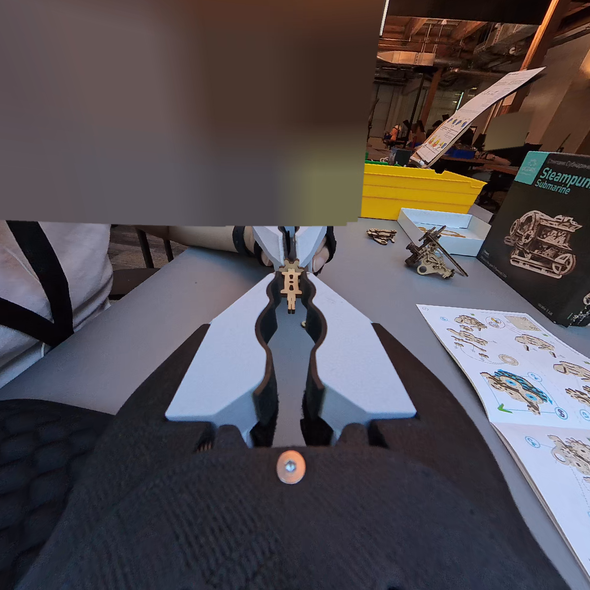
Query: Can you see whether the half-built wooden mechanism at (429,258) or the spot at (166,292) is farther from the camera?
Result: The half-built wooden mechanism at (429,258).
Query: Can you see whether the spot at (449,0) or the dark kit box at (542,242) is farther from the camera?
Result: The spot at (449,0).
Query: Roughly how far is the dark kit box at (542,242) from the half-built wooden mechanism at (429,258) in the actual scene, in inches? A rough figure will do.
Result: ~5 in.
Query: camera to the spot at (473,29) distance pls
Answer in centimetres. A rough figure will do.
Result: ~474 cm.
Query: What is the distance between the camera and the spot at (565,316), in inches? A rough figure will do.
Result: ~11 in.
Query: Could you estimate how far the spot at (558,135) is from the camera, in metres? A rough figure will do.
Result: ~4.91 m.
